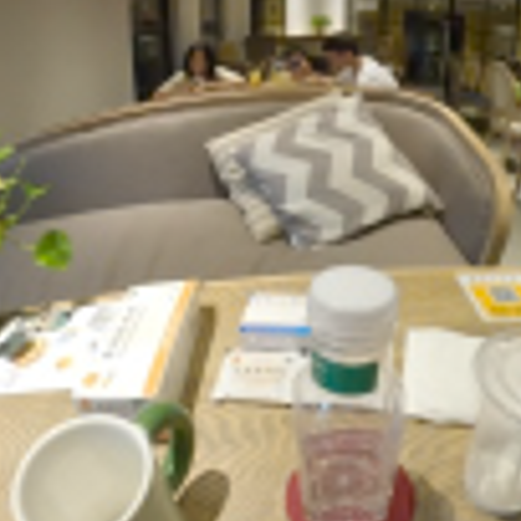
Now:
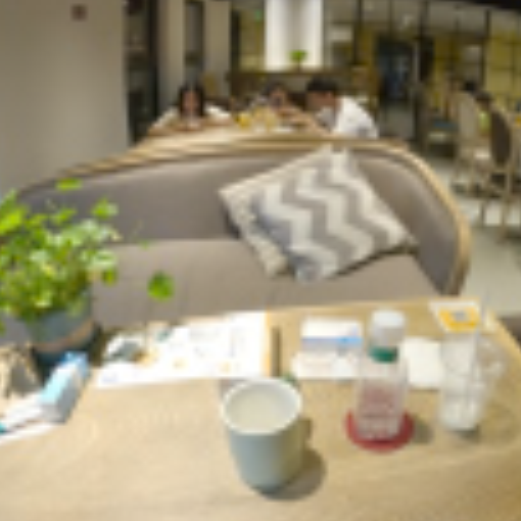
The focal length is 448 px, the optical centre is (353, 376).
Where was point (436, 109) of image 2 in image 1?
[467, 87]
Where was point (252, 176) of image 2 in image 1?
[245, 125]
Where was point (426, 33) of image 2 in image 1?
[456, 8]
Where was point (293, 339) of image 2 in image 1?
[232, 326]
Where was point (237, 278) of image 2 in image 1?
[218, 245]
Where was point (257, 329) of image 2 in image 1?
[165, 310]
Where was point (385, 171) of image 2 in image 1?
[405, 120]
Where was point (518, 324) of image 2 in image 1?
out of view
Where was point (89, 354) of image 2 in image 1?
out of view
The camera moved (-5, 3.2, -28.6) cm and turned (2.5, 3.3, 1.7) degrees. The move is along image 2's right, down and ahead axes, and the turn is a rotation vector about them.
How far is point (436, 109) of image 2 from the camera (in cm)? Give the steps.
Match in image 1: (467, 87)
Lens distortion: too large to triangulate
Depth by eye ≈ 534.4 cm
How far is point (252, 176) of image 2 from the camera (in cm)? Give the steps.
Match in image 1: (245, 125)
Lens distortion: too large to triangulate
Depth by eye ≈ 144.1 cm
